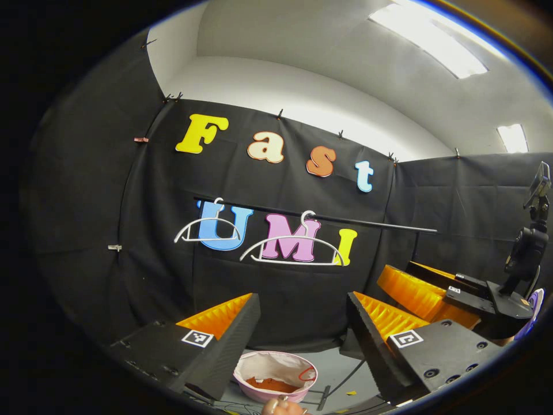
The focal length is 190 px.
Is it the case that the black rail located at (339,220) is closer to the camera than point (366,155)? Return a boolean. True
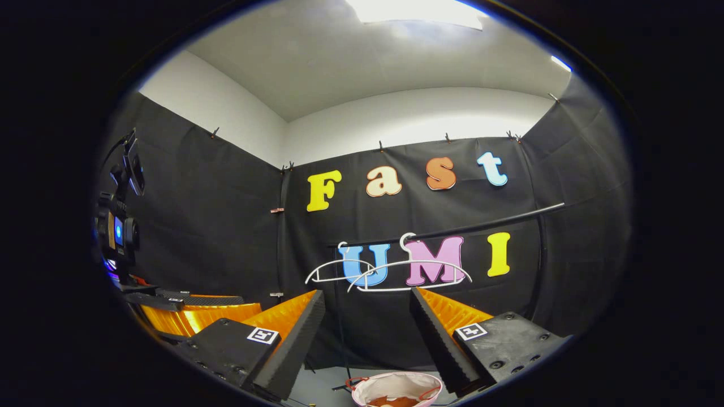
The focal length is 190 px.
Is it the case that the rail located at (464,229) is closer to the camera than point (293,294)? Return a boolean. True
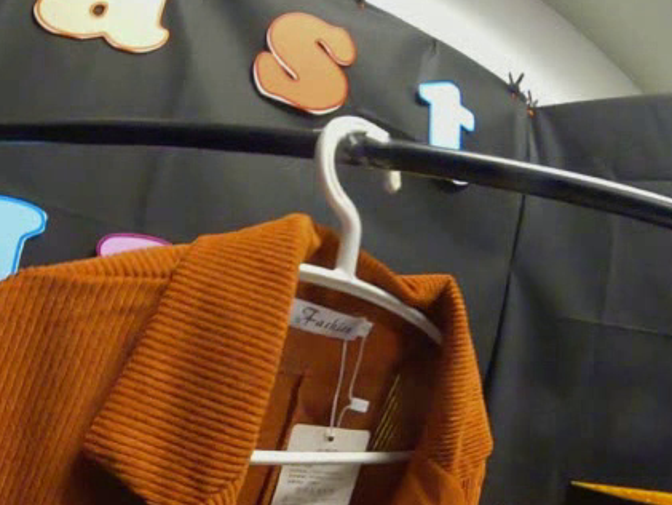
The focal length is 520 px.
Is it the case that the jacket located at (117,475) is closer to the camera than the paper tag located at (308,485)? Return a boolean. True
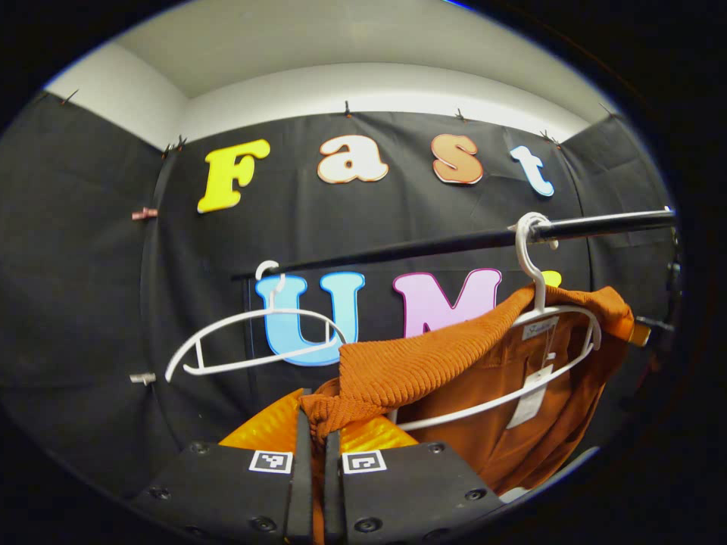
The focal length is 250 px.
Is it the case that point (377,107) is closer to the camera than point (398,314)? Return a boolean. False
